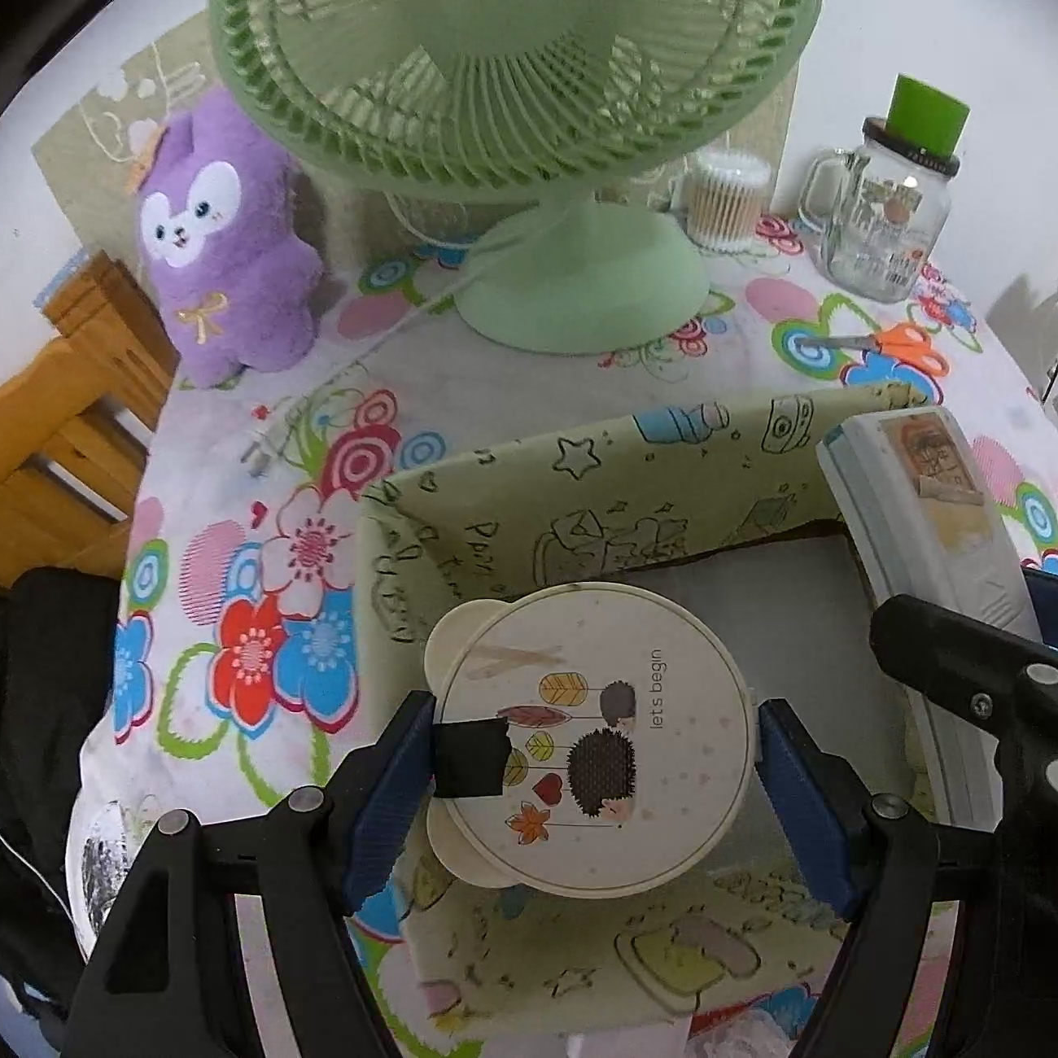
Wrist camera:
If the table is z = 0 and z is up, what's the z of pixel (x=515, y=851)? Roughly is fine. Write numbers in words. ten centimetres
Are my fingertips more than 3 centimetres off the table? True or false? true
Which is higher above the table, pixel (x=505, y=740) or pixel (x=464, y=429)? pixel (x=505, y=740)
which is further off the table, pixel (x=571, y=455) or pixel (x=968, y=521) pixel (x=968, y=521)
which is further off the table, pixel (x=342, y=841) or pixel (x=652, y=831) pixel (x=342, y=841)
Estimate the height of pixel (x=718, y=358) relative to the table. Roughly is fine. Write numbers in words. zero centimetres
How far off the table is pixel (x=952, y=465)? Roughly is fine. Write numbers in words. twelve centimetres
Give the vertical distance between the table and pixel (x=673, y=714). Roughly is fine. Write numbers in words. ten centimetres
